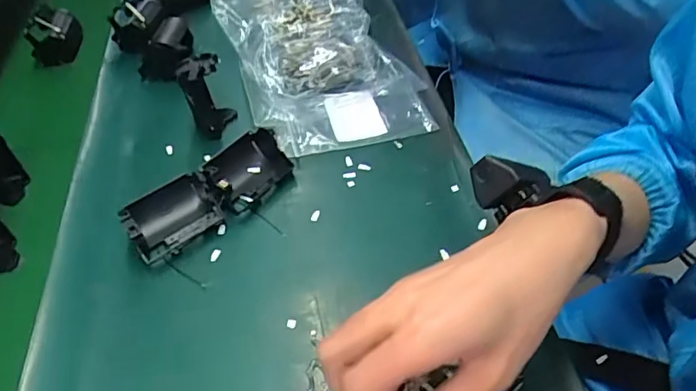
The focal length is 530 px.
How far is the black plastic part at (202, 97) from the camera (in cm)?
51.0
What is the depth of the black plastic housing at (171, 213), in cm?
42.8
